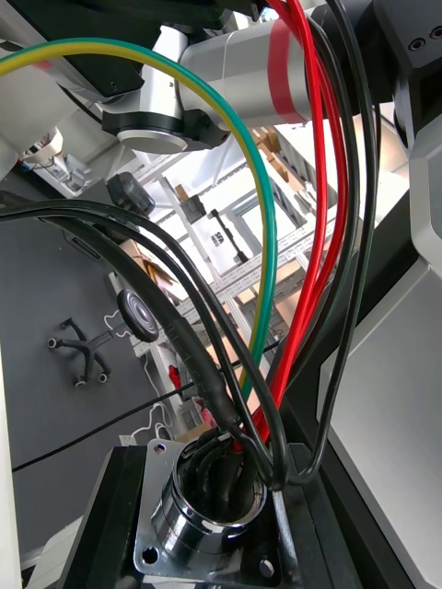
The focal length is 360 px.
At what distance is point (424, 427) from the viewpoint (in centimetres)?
15.8

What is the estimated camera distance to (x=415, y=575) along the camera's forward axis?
0.494ft

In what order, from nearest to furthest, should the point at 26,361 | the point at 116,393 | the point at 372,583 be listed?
the point at 372,583 → the point at 26,361 → the point at 116,393

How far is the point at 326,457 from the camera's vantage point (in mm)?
191

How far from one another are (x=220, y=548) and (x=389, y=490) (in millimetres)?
112

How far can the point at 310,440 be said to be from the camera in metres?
0.196

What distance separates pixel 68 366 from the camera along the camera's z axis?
186.9cm

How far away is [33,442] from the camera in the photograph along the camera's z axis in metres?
1.419

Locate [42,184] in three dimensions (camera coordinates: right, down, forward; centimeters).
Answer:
(-126.8, -78.9, 260.0)

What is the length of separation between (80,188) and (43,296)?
1.171 meters

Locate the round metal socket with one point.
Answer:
(211,515)

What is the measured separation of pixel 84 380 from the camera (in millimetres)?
1883

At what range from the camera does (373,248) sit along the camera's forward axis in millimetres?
209

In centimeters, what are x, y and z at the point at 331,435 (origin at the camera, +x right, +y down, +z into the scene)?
(5.9, 7.5, 18.8)

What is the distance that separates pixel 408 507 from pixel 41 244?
8.173ft

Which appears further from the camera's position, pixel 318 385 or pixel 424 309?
pixel 318 385

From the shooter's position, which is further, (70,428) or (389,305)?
(70,428)

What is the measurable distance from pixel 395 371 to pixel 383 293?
40mm
